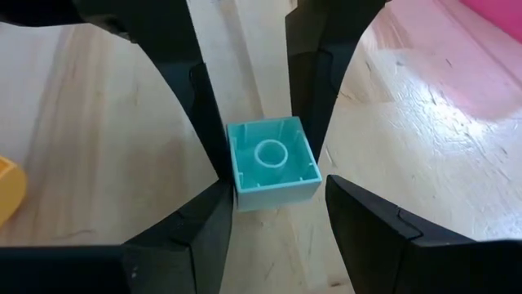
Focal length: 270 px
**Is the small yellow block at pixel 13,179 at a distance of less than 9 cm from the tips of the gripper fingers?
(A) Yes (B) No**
B

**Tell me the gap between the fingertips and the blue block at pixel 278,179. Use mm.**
8 mm.

